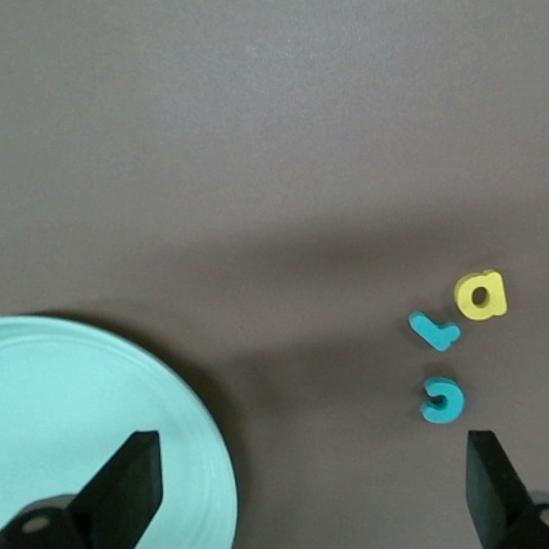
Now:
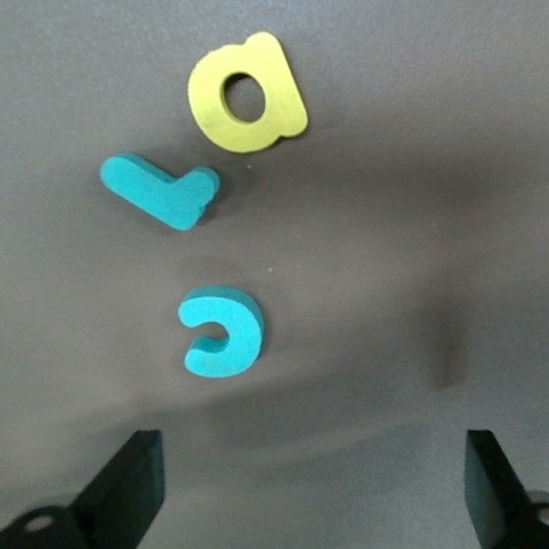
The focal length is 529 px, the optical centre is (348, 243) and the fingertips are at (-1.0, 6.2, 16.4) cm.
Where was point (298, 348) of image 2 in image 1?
[476, 413]
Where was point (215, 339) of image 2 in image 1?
[435, 402]
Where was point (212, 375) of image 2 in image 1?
[435, 421]
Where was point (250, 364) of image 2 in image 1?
[454, 418]
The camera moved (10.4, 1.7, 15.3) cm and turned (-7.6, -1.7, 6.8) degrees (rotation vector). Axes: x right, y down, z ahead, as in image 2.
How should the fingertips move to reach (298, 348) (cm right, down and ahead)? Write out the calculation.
In image 1: (476, 413)
Lens distortion: small
With the camera's turn undone = (476, 413) rotated by (7.6, 1.7, -6.8) degrees = (503, 323)
Disparity in x = 503 − 298 = 205 px
Pixels from centre = 503 − 348 = 155 px
Depth = (focal length × move right − pixels from centre × move ahead) / disparity = (529 × 10.4 − 155 × 15.3) / 205 = (5501.6 − 2371.5) / 205 = 3130.1 / 205 = 15.3 cm
Right of the camera = (x − centre x) × depth / focal length = (298 − 348) × 15.3 / 529 = -1.4 cm
Down from the camera = (y − centre y) × depth / focal length = (348 − 243) × 15.3 / 529 = 3.0 cm
Offset = (right, down, depth) − fingertips = (-1.4, 3.0, 15.3) − (-1.0, 6.2, 16.4) = (-0.4, -3.2, -1.1) cm
If I closed now, would that point be between the fingertips? no
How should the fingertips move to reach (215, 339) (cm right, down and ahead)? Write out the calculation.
In image 1: (435, 402)
Lens distortion: small
With the camera's turn undone = (435, 402) rotated by (7.6, 1.7, -6.8) degrees = (462, 317)
Disparity in x = 462 − 215 = 247 px
Pixels from centre = 462 − 348 = 114 px
Depth = (focal length × move right − pixels from centre × move ahead) / disparity = (529 × 10.4 − 114 × 15.3) / 247 = (5501.6 − 1744.2) / 247 = 3757.4 / 247 = 15.2 cm
Right of the camera = (x − centre x) × depth / focal length = (215 − 348) × 15.2 / 529 = -3.8 cm
Down from the camera = (y − centre y) × depth / focal length = (339 − 243) × 15.2 / 529 = 2.8 cm
Offset = (right, down, depth) − fingertips = (-3.8, 2.8, 15.2) − (-1.0, 6.2, 16.4) = (-2.8, -3.4, -1.2) cm
If I closed now, would that point be between the fingertips? no
